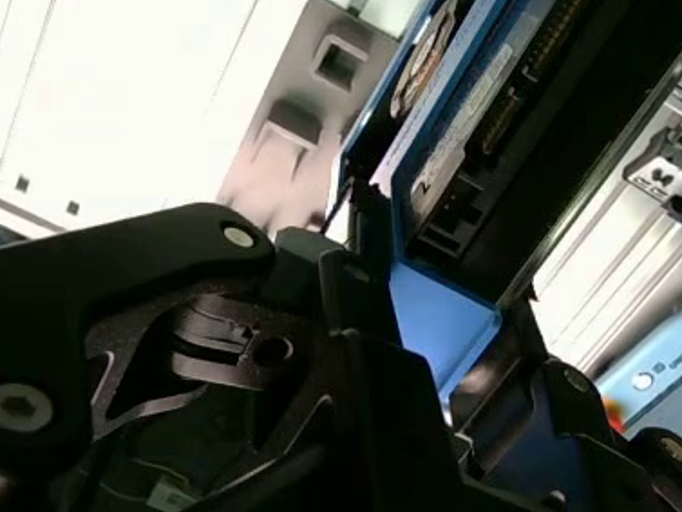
Is it the case that point x=89, y=142 is closer to the camera than point x=661, y=480? Answer yes or no.
Answer:
No.
Is it the case that point x=149, y=234 is closer to the camera than point x=643, y=411? Answer yes or no.
Answer:
Yes.
Is it the case that point x=322, y=342 is closer to the camera than point x=478, y=178? Answer yes or no.
Answer:
Yes.
